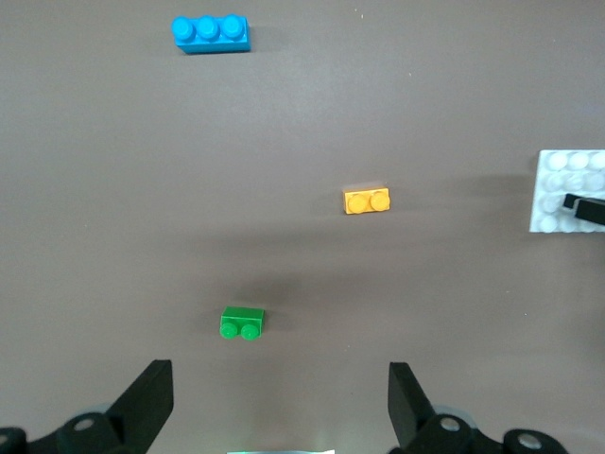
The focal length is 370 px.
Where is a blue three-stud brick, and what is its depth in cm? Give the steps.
Pixel: (204, 35)
Opposite edges: (174, 35), (249, 32)
Span in pixels = sqrt((249 - 174)^2 + (35 - 32)^2) = 75 px
True span: about 9.5 cm
Distance from the camera = focal length * true span / span in pixels = 370 * 9.5 / 75 = 46.9 cm
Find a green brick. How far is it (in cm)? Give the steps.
Pixel: (238, 321)
Opposite edges: (220, 321), (262, 325)
Span in pixels = sqrt((262 - 220)^2 + (325 - 321)^2) = 42 px
True span: about 6.4 cm
Distance from the camera = focal length * true span / span in pixels = 370 * 6.4 / 42 = 56.4 cm
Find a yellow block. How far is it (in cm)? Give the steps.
Pixel: (366, 200)
Opposite edges: (344, 202), (389, 198)
Span in pixels = sqrt((389 - 344)^2 + (202 - 198)^2) = 45 px
True span: about 6.4 cm
Distance from the camera = focal length * true span / span in pixels = 370 * 6.4 / 45 = 52.6 cm
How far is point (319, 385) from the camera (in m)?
0.635
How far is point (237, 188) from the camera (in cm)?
55.7
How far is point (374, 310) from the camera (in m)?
0.605
